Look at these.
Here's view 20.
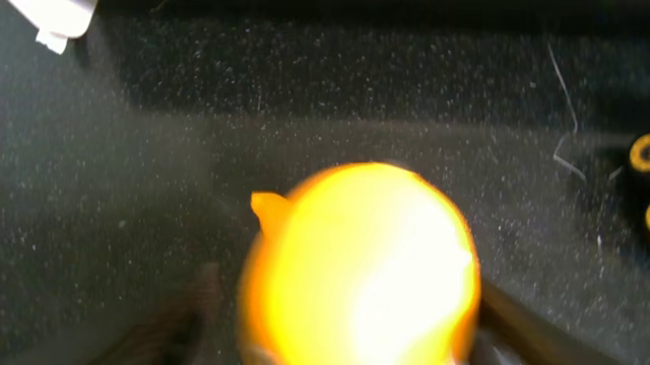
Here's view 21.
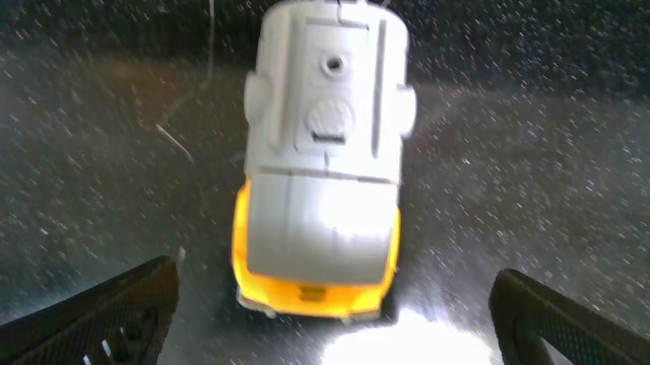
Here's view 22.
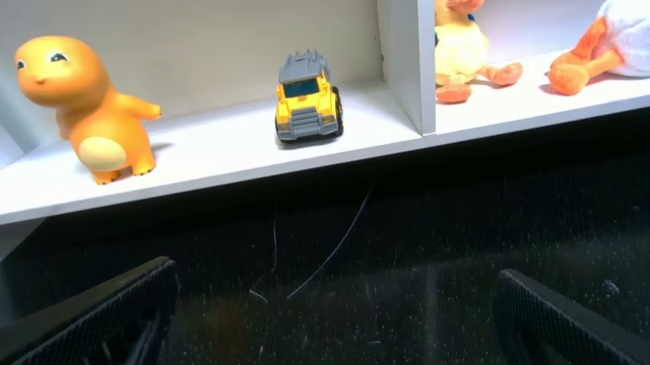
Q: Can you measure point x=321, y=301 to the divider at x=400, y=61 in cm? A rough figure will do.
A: 24
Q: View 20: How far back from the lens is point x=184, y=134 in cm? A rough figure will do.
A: 23
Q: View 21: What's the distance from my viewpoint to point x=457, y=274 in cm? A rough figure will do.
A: 15
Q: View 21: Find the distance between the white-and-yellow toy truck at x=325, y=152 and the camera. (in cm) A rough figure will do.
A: 9
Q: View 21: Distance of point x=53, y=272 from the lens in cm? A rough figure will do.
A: 15
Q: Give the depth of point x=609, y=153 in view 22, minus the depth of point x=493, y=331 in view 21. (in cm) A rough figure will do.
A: 21
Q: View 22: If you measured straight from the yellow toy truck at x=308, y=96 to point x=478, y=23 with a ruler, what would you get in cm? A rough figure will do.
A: 25
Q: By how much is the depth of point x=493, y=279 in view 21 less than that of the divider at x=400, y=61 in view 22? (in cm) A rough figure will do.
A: 17
